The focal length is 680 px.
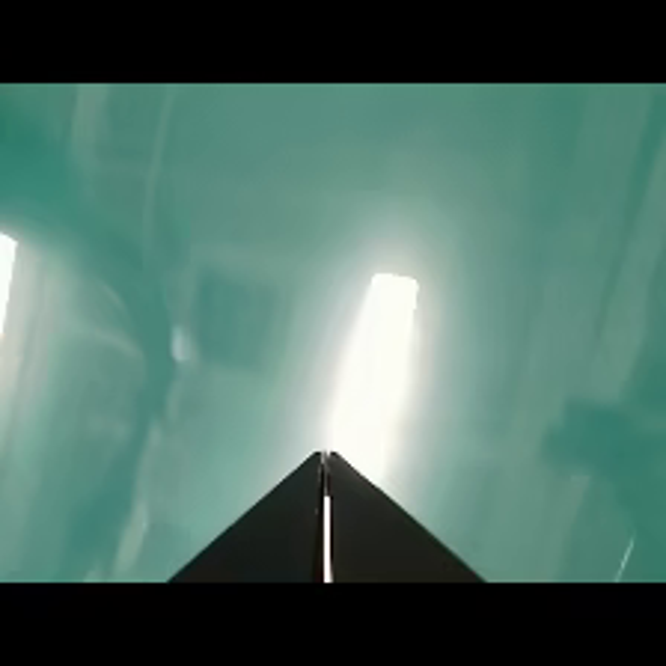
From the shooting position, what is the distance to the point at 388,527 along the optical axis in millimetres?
121

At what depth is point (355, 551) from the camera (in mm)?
115

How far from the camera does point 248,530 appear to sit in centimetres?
12.1

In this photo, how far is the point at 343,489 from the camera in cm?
14.1

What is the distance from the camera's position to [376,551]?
0.368 ft

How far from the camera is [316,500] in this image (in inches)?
5.47
